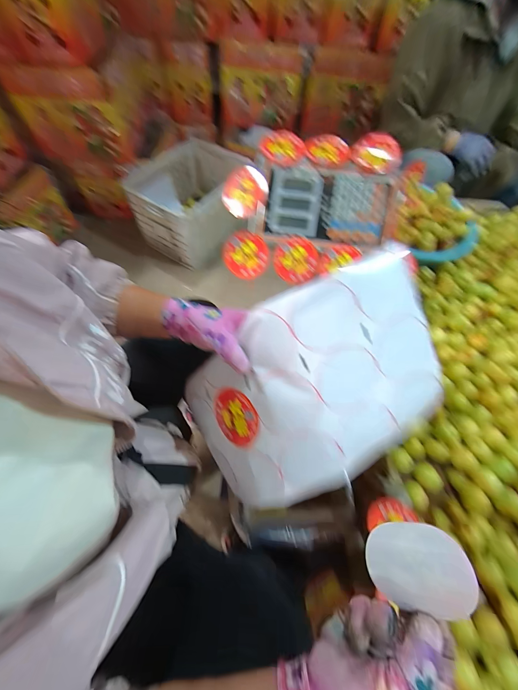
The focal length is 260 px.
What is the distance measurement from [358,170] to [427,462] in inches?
20.38

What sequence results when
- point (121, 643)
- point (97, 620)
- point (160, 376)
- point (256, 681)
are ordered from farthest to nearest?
point (160, 376)
point (121, 643)
point (256, 681)
point (97, 620)

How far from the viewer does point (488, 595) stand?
36.2cm

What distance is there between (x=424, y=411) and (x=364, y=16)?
1391mm

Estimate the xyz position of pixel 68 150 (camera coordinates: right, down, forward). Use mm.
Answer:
(-793, -805, 1052)

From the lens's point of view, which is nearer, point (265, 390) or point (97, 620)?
point (97, 620)

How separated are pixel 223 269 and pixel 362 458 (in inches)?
38.92

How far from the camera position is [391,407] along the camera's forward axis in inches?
12.76

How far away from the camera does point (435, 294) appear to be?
0.562 m

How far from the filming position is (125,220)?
1.289 m

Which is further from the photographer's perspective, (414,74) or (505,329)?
(414,74)

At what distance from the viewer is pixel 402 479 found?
1.479ft

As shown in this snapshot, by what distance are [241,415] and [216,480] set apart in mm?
540

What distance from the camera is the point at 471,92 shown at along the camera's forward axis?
0.817 metres

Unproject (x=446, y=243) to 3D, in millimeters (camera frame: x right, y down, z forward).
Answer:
(439, -239, 610)

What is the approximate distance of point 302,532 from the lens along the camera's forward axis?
1.408 feet

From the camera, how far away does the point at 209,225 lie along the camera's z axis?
1.044 meters

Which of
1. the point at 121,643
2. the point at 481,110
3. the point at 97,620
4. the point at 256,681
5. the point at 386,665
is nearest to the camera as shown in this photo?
the point at 97,620

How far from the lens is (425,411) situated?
337 millimetres

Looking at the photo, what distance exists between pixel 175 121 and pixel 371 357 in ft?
5.370

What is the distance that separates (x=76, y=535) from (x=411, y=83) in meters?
1.268

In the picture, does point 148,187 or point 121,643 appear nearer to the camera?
point 121,643

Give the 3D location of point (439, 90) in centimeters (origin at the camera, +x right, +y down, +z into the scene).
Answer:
(56.4, -80.1, 81.1)
